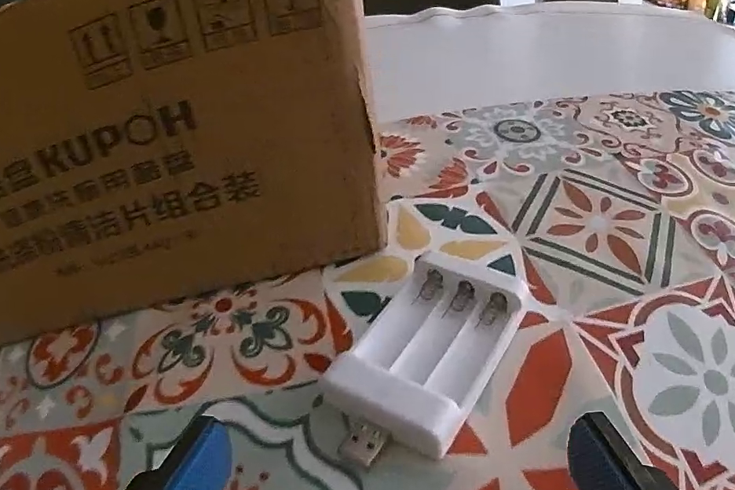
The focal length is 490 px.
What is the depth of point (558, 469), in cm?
14.2
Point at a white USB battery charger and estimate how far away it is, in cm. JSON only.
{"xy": [414, 377], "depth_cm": 16.2}
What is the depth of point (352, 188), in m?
0.187
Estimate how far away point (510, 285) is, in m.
0.177
